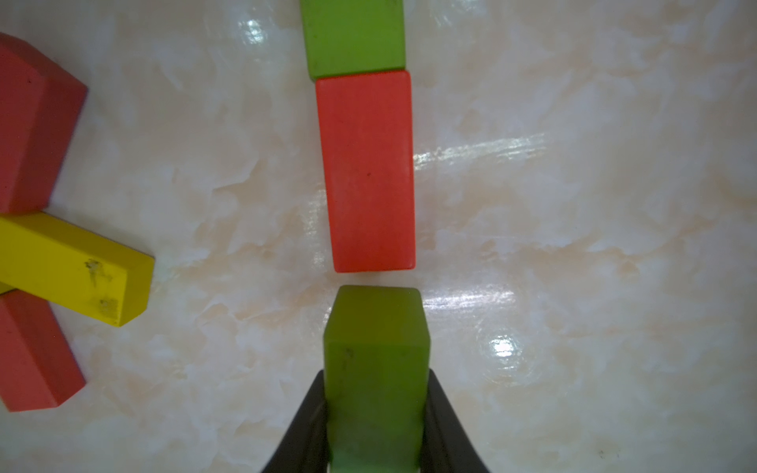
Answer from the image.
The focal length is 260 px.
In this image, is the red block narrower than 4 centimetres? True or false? true
